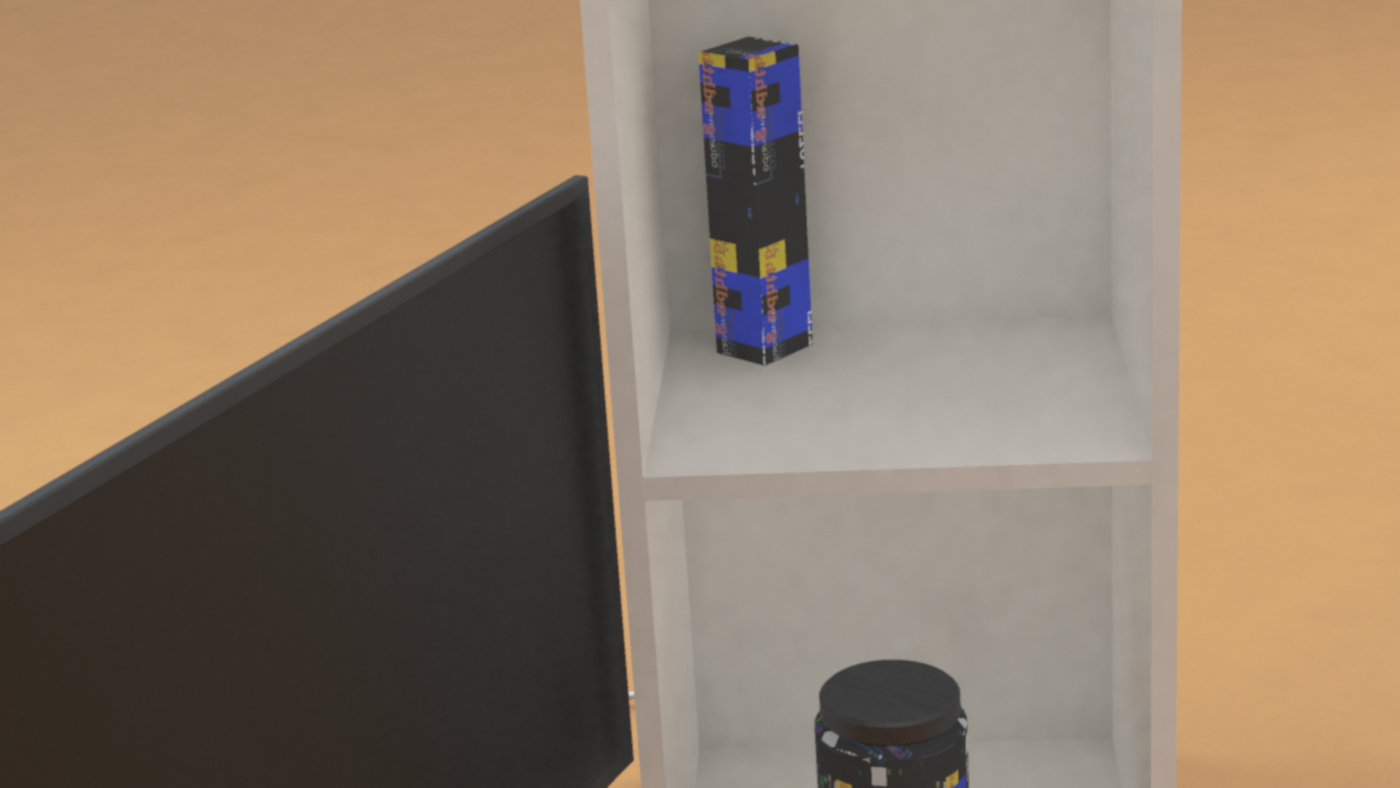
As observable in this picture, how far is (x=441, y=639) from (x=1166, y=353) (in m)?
0.398

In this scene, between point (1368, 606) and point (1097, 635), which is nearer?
point (1097, 635)

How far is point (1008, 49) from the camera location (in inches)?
59.43

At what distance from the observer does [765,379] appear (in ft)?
4.916

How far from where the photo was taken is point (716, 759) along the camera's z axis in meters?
1.676

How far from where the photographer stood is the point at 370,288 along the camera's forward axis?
265.6 centimetres

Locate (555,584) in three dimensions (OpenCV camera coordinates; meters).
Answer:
(-0.076, 0.100, 1.355)

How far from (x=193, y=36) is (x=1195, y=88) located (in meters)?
1.484

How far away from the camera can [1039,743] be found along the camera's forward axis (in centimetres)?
167.0

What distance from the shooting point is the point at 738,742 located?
1.687m

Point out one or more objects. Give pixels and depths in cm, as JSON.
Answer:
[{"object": "jar", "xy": [891, 728], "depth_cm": 143.9}]

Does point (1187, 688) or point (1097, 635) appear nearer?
point (1097, 635)

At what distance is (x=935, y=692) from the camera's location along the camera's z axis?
1470 millimetres

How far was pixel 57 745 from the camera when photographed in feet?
3.294

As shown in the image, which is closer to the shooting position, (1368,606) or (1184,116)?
(1368,606)

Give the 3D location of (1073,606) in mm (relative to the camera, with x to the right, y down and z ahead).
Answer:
(236, 134, 1638)

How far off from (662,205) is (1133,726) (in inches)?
16.36

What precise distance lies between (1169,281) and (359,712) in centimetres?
46.2
